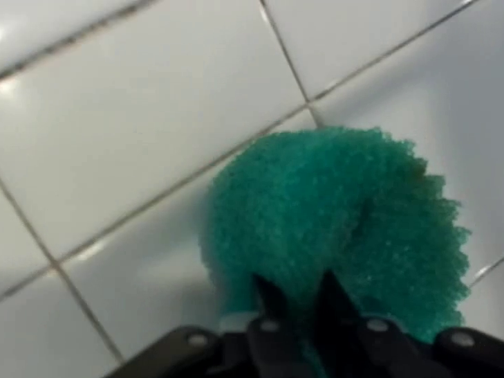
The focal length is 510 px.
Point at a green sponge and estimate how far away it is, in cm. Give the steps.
Position in the image: (328, 203)
Endpoints: (207, 214), (462, 242)
Size in pixels = √((462 − 207)² + (242 − 214)²) = 257 px
True size ≈ 8.9 cm
Distance = focal length × true size / size in pixels = 510 × 8.9 / 257 = 17.7 cm
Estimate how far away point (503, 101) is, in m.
0.232
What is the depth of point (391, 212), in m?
0.173
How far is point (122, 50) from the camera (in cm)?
16.9
